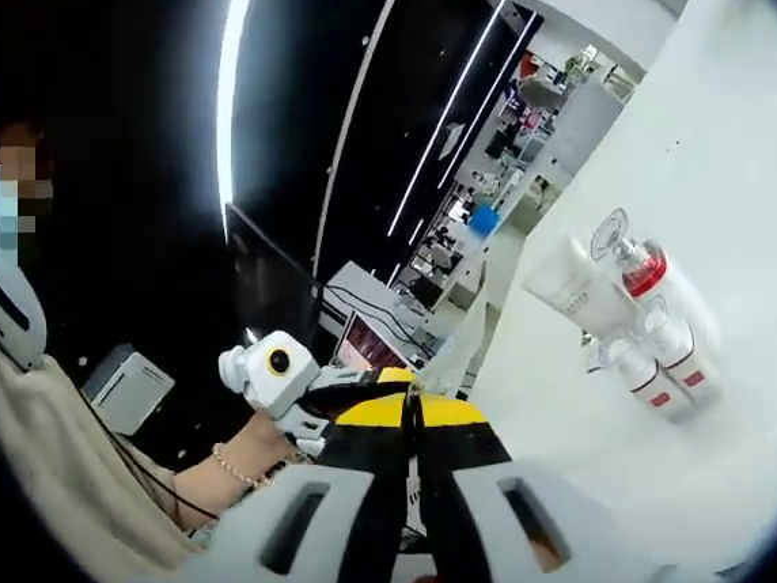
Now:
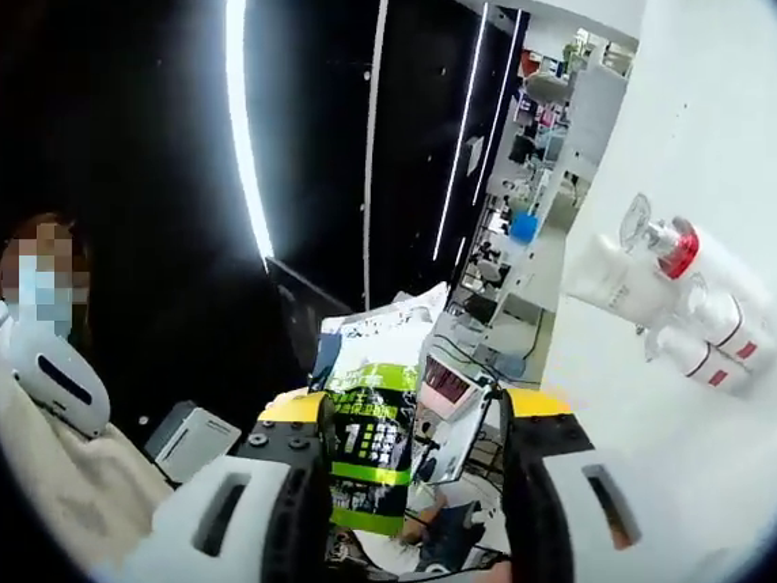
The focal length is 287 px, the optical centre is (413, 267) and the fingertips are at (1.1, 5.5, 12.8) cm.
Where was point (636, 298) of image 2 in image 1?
[594, 307]
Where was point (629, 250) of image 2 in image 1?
[598, 260]
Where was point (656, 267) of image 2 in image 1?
[620, 281]
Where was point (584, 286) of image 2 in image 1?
[546, 285]
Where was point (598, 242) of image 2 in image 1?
[570, 245]
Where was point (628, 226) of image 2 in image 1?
[601, 236]
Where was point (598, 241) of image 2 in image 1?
[570, 244]
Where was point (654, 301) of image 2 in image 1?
[611, 313]
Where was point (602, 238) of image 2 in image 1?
[574, 242]
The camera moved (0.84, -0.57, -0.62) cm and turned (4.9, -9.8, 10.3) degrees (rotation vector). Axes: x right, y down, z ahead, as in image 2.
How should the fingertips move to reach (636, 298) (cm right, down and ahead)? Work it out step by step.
Match in image 1: (594, 307)
Lens distortion: too large to triangulate
Depth by eye ≈ 16.6 cm
Right of the camera ≈ 16.7 cm
Down from the camera ≈ 2.3 cm
Offset = (right, down, depth) - fingertips = (16.7, 2.3, 16.6) - (1.1, 5.5, 12.8) = (15.6, -3.2, 3.8) cm
Would closing now pinch that exact spot? no
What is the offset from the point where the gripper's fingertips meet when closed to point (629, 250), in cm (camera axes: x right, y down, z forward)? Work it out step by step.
Match in image 1: (598, 260)
Lens distortion: too large to triangulate
Depth by eye ≈ 15.2 cm
Right of the camera ≈ 14.5 cm
Down from the camera ≈ -1.1 cm
Offset = (right, down, depth) - fingertips = (14.5, -1.1, 15.2) - (1.1, 5.5, 12.8) = (13.4, -6.6, 2.4) cm
Would closing now pinch that exact spot? no
